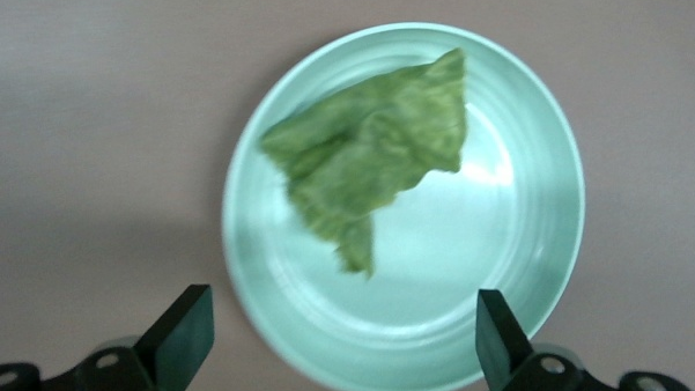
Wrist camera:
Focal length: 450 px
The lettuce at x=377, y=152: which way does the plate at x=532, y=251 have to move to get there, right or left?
left
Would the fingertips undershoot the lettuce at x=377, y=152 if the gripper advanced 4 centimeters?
yep
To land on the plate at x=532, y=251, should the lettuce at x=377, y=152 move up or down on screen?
down
